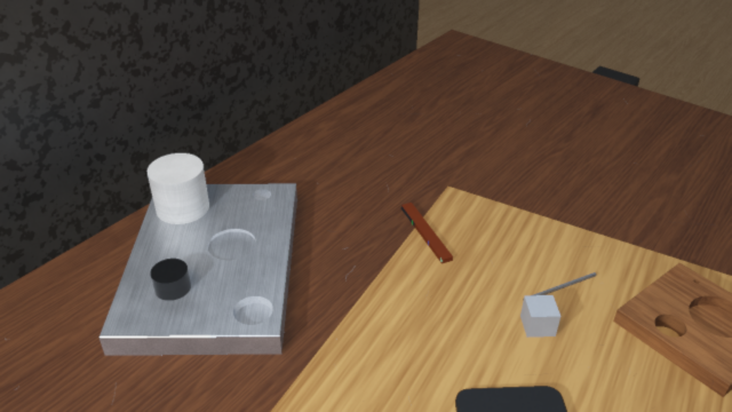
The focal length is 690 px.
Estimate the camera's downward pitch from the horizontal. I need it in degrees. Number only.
38
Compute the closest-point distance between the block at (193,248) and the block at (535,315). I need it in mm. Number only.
193
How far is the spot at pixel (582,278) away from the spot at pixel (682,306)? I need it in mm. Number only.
81
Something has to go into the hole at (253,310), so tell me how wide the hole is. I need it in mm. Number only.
31
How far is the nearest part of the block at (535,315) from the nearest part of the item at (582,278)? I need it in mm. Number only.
14
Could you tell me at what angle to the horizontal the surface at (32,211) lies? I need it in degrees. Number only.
90
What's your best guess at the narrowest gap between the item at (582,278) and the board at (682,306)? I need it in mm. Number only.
41
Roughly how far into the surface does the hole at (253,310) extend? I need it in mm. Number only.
8
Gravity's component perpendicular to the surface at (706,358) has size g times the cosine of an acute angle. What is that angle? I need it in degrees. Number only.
0
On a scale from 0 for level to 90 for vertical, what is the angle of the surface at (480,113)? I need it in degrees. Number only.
0
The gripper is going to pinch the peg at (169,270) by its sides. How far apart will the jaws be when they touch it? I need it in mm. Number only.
29
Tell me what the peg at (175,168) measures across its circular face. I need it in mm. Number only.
49
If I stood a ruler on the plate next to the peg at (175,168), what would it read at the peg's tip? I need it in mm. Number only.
45
